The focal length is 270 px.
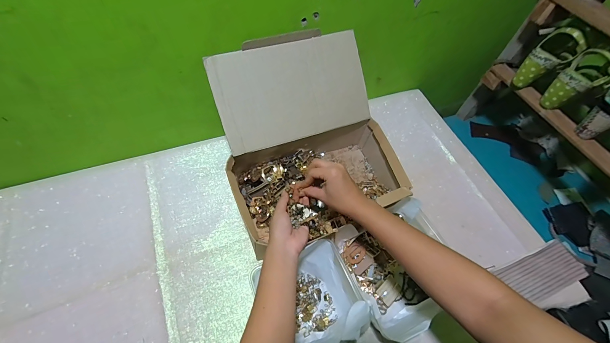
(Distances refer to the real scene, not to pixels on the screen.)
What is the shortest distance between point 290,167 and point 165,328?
37.4 centimetres

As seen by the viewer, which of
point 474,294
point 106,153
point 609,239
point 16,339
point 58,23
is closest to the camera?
point 474,294

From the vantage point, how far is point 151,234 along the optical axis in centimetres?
55.0

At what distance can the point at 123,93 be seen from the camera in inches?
20.65

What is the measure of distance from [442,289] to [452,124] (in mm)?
796

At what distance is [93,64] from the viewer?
0.456 metres

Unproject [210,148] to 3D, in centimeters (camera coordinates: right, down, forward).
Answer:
(-23.4, -5.7, 66.9)

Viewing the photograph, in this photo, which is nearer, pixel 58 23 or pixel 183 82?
pixel 58 23

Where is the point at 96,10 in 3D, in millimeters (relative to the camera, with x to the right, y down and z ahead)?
(-307, -238, 398)

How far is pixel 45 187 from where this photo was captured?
1.923 feet

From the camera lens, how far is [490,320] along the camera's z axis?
0.952 ft

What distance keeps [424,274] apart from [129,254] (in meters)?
0.531

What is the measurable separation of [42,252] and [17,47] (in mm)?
371

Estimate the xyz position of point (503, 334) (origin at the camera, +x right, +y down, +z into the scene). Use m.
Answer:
(0.198, 0.163, 0.270)

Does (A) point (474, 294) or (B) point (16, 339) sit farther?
(B) point (16, 339)

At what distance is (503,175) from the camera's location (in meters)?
0.891

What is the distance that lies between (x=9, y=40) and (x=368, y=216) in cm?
57.8

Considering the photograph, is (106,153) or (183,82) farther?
(106,153)

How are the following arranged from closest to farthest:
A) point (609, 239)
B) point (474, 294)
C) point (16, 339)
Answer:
point (474, 294) < point (16, 339) < point (609, 239)

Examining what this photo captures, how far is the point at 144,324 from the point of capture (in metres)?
0.471

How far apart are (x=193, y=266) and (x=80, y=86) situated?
1.252ft

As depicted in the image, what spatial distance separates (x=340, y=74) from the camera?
22.74 inches

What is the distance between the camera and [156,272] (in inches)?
20.12
